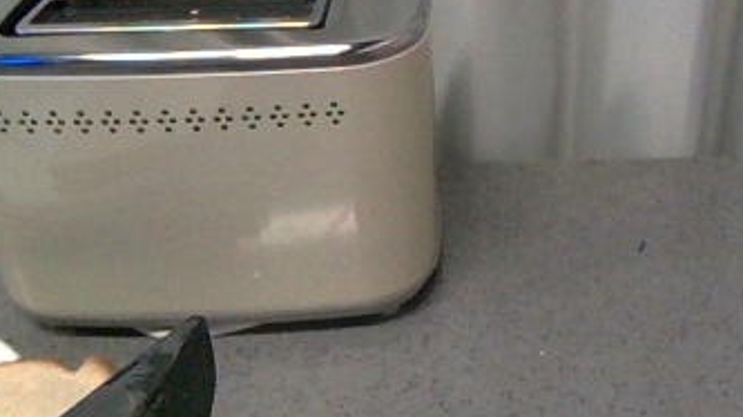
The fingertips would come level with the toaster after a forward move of 300 mm.
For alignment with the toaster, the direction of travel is left.
